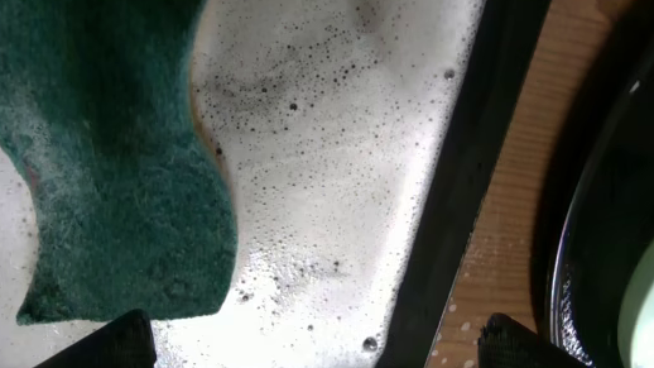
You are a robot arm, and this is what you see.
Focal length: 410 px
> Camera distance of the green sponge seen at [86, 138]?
134 millimeters
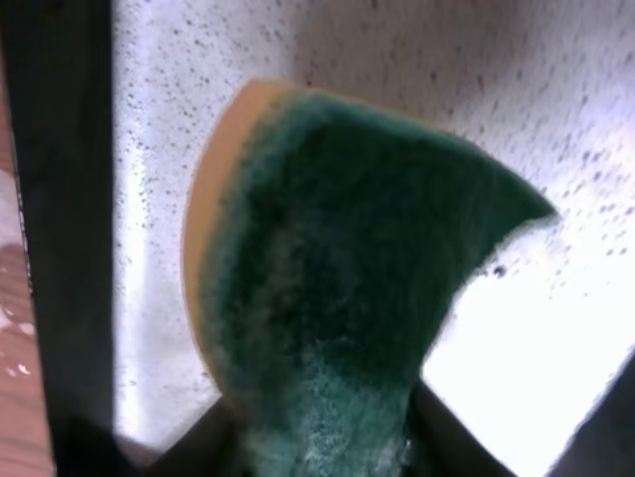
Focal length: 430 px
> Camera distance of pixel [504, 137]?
116 millimeters
